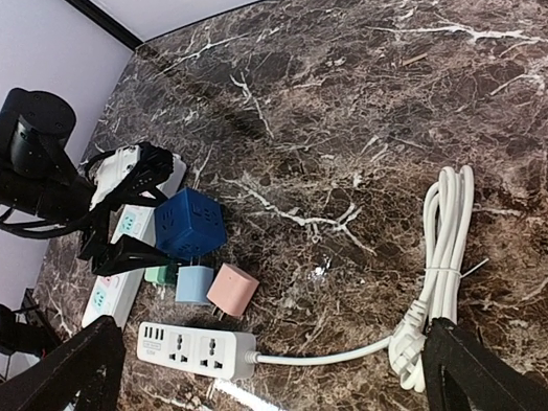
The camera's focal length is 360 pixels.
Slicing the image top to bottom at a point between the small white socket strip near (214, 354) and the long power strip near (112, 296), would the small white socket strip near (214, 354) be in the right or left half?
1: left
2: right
2
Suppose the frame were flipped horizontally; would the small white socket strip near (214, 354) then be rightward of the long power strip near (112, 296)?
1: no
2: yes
1
